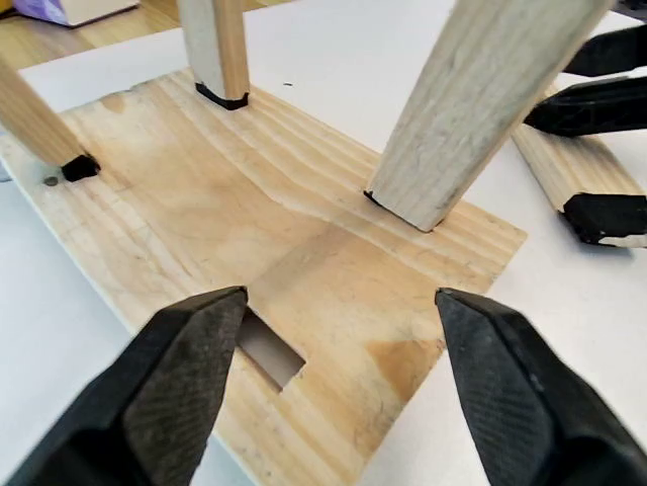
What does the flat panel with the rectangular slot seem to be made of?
Wood
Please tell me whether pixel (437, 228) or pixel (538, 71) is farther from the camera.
pixel (437, 228)
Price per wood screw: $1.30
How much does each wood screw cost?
Each wood screw costs $1.30.
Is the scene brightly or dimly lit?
Brightly lit
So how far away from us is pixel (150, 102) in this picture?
approx. 0.19 metres
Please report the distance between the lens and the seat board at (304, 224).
approx. 0.14 metres
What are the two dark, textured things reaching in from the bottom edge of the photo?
Gripper fingers
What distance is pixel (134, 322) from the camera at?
approx. 0.11 metres
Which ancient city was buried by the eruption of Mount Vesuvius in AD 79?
Pompeii
